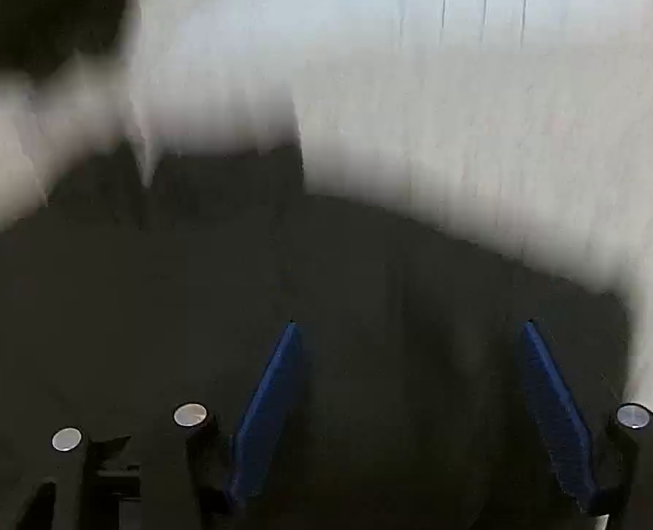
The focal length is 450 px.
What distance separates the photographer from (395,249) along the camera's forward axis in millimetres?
269

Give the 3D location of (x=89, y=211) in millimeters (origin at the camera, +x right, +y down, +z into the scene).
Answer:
(-203, -38, 339)

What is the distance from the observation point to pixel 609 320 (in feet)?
0.71

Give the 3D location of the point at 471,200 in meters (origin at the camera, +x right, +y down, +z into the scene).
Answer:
(0.101, -0.045, 0.299)

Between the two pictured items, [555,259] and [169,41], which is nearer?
[555,259]

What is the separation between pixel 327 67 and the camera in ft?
1.57

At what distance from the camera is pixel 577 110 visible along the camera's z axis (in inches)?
13.01

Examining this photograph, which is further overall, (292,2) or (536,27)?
(292,2)

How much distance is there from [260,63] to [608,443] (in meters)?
0.56

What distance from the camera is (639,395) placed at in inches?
7.43

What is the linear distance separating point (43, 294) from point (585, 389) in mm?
320

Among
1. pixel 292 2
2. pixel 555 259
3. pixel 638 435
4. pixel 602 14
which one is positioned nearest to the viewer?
pixel 638 435

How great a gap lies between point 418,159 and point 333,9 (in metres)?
0.34

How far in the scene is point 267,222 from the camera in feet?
0.97

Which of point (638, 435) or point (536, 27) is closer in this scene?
point (638, 435)

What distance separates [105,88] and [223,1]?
0.24 meters

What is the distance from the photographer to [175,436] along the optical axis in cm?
7.9

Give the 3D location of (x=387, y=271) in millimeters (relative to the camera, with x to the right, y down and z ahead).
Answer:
(36, 4, 259)

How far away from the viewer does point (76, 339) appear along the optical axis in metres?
0.24

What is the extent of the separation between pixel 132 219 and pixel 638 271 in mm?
357

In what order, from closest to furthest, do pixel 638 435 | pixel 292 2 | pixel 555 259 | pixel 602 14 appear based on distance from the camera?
pixel 638 435 < pixel 555 259 < pixel 602 14 < pixel 292 2

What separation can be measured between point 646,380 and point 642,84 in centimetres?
31.1

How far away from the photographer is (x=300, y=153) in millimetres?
339
